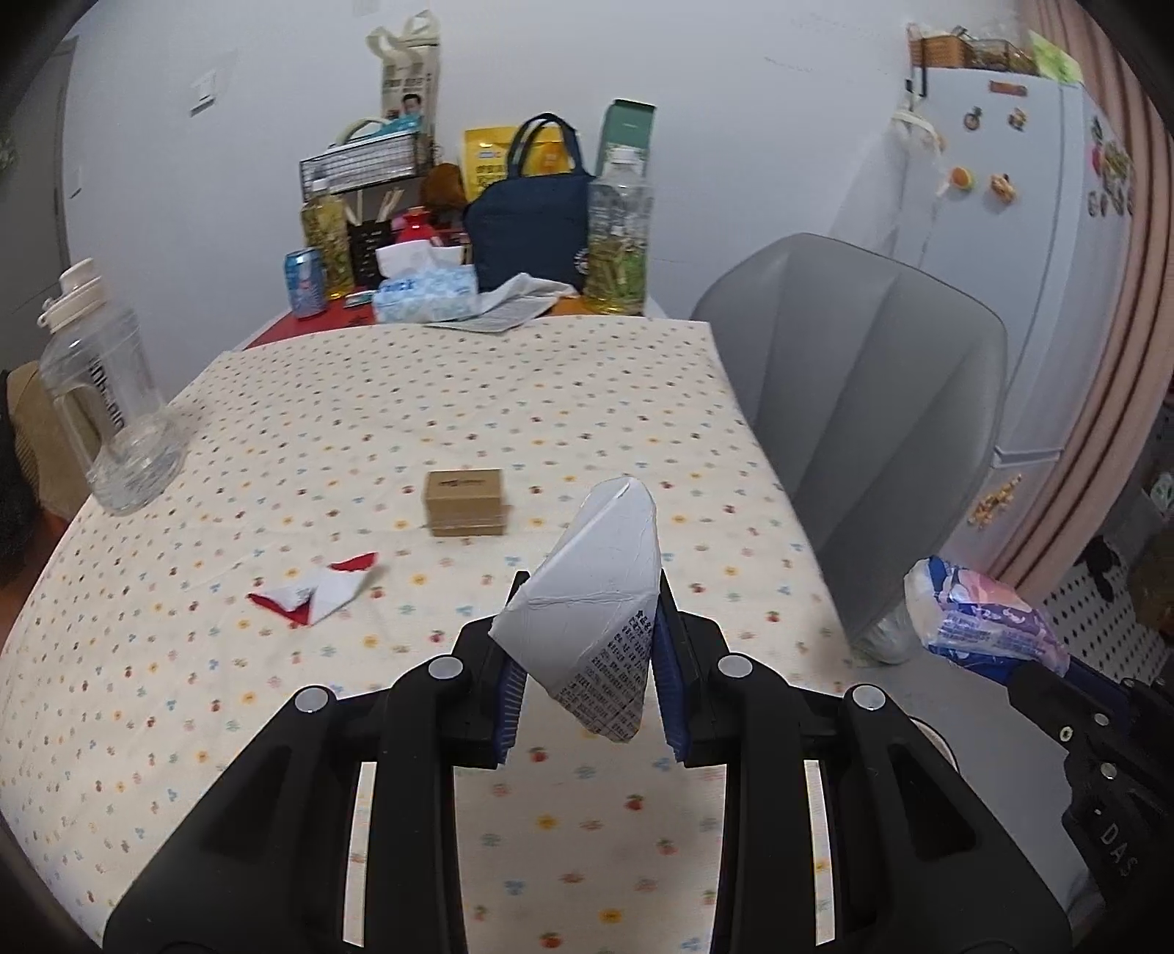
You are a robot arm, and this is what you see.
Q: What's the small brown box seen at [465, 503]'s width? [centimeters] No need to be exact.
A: 5cm
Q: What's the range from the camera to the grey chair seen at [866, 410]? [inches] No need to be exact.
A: 20in
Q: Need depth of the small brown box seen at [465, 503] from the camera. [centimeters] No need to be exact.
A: 25cm
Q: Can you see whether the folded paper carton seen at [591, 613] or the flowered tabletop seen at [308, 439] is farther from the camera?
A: the flowered tabletop
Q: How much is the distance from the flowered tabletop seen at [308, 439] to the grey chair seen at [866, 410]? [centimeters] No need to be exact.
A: 63cm
